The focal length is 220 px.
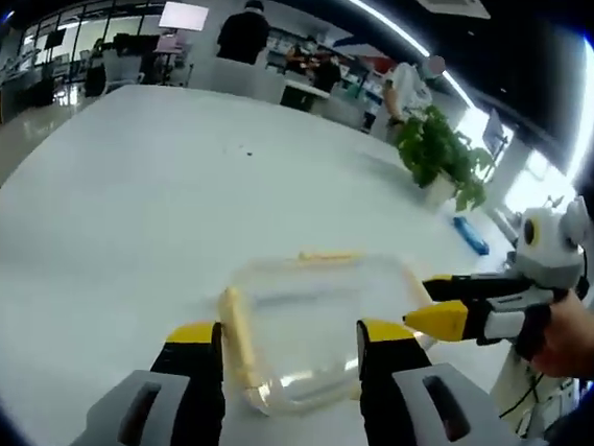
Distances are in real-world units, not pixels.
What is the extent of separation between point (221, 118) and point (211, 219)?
412mm

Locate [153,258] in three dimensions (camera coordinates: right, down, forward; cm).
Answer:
(-14.2, 3.6, 18.6)

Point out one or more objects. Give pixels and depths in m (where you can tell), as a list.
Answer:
- potted plant (440, 157): 0.519 m
- yellow latch (237, 335)
- white table (158, 209): 0.232 m
- clear plastic container (310, 318)

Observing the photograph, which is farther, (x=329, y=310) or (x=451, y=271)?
(x=451, y=271)

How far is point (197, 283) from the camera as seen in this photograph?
18.9cm

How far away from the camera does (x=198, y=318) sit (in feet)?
0.54

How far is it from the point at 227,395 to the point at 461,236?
0.76 meters

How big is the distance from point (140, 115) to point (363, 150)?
77.4 cm

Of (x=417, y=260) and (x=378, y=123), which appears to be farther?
(x=378, y=123)

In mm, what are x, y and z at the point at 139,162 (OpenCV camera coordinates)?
(-252, -97, 279)

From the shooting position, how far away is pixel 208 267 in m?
0.21

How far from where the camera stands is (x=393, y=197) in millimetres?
540

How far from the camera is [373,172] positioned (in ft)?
2.07

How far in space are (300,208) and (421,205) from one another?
1.522ft

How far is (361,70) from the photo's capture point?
10.314 ft

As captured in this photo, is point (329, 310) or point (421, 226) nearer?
point (329, 310)

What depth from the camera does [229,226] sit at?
259 millimetres

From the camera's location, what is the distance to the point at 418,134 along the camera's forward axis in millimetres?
569
